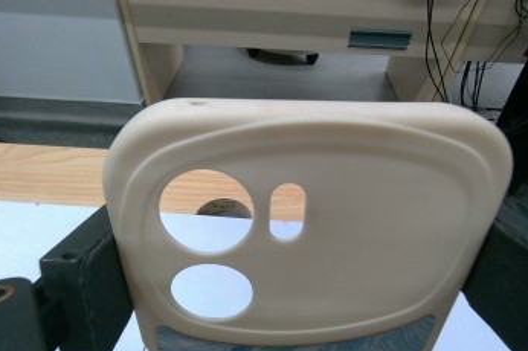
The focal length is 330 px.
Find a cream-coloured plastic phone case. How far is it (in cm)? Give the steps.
Location: (399, 167)
Opposite edges: (115, 231), (486, 231)
Apparent span = 486 - 115 = 371 px
Physical span ≈ 8.0 cm
Depth = focal length * physical span / apparent span = 330 * 8.0 / 371 = 7.1 cm
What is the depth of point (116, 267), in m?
0.07
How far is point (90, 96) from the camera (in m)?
1.39
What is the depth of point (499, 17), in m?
1.09
